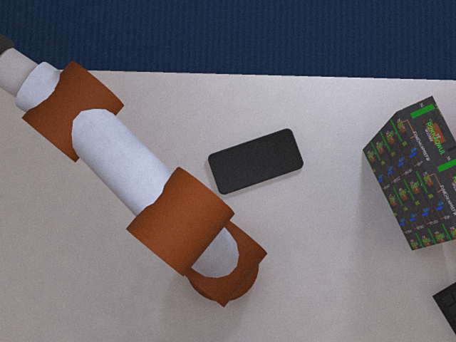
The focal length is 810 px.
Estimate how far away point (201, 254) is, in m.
1.058
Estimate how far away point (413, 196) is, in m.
1.241
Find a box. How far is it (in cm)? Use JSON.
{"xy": [417, 172], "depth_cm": 116.6}
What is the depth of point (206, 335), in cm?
138.2
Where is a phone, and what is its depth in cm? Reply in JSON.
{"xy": [255, 161], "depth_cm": 142.1}
